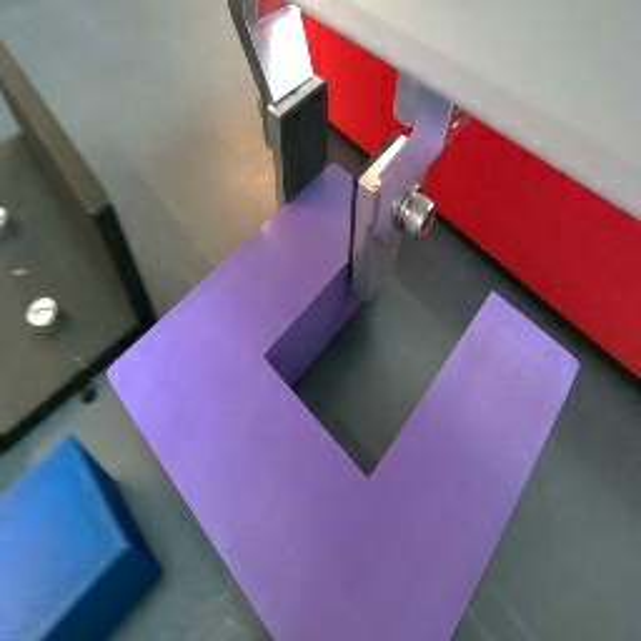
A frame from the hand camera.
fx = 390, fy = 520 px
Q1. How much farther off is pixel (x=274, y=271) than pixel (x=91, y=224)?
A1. It's 2.1 cm farther away.

